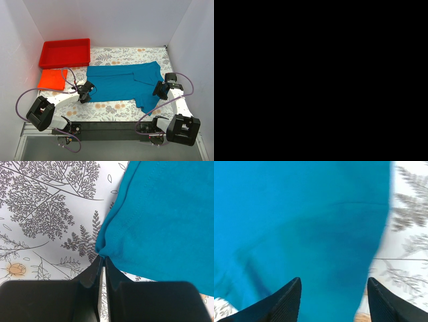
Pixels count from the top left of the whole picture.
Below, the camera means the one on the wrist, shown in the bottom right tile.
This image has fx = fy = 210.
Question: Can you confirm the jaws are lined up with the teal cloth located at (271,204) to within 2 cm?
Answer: no

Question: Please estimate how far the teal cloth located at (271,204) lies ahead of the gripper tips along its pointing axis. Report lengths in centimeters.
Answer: 7.2 cm

